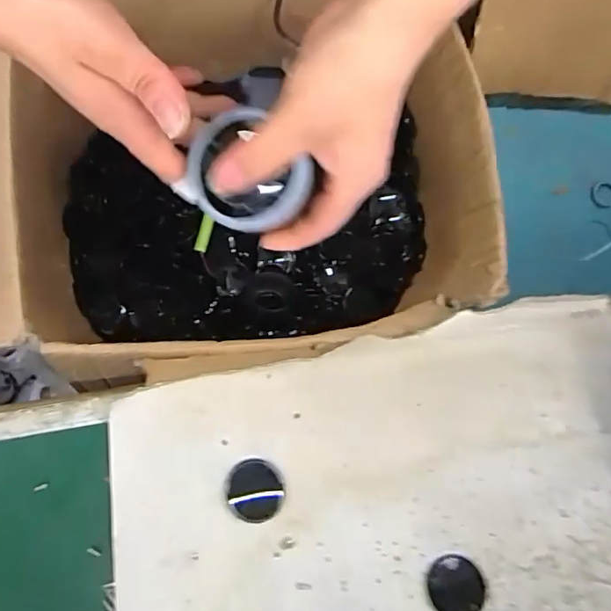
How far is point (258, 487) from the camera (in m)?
0.345
